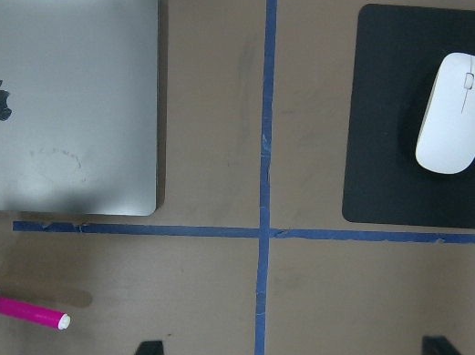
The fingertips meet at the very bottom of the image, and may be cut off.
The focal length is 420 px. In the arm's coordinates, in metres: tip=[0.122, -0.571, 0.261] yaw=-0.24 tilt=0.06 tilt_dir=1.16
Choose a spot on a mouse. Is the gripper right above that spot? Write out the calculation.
Mouse: pixel (456, 117)
Going straight down, the gripper lands at: (269, 239)
Offset right in the image ≈ 0.174 m
Offset up in the image ≈ 0.113 m
Image right, in the arm's axes = (cos(yaw), sin(yaw)) = (cos(-0.24), sin(-0.24)) = (0.971, -0.238)
Image up, in the arm's axes = (-sin(yaw), cos(yaw)) = (0.238, 0.971)
Move = offset right · image right + offset up · image up = 0.174 · (0.971, -0.238) + 0.113 · (0.238, 0.971) = (0.196, 0.068) m
Target = tip + move = (0.122, -0.571) + (0.196, 0.068) = (0.318, -0.503) m
Distance to move = √(0.196² + 0.068²) = 0.207 m
Lined up (within 0.02 m)? 0.207 ≥ 0.02, so no
